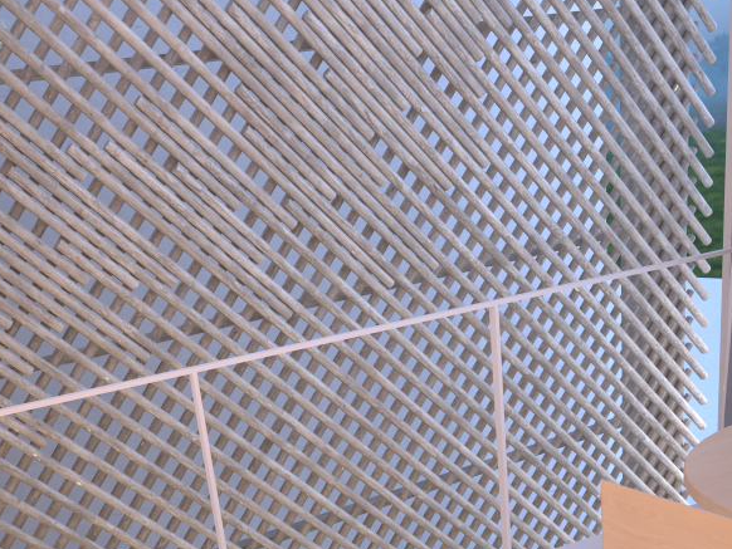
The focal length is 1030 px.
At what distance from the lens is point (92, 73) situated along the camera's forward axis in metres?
3.15

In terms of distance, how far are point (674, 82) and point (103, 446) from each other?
2736mm

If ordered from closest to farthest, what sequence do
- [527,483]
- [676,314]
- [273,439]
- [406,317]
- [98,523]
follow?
[98,523], [273,439], [406,317], [527,483], [676,314]

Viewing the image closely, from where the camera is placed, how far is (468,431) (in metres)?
4.00

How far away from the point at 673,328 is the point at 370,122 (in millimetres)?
1785

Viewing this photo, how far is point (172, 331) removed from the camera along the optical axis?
10.8 ft

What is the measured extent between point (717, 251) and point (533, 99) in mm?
2125

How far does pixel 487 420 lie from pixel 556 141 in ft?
3.35

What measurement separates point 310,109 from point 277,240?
1.35 metres

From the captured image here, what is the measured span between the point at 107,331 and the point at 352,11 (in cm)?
127

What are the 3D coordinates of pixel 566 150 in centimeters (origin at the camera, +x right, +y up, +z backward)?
(72, 41, -421)

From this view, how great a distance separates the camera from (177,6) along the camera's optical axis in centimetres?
331

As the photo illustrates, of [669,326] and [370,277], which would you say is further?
[669,326]

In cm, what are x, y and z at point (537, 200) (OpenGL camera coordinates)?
(63, 24, -422)

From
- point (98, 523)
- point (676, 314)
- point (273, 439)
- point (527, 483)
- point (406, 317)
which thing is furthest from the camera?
point (676, 314)

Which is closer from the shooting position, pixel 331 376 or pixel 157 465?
pixel 157 465

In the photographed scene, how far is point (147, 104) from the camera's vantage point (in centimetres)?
325

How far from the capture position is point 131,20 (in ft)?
10.8

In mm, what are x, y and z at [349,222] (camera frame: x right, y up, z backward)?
(-61, 154, -3668)

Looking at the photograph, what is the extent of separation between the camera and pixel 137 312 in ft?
10.8

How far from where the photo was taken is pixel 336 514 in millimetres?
3667

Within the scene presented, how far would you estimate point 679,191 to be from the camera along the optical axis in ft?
15.4

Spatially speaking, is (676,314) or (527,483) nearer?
(527,483)
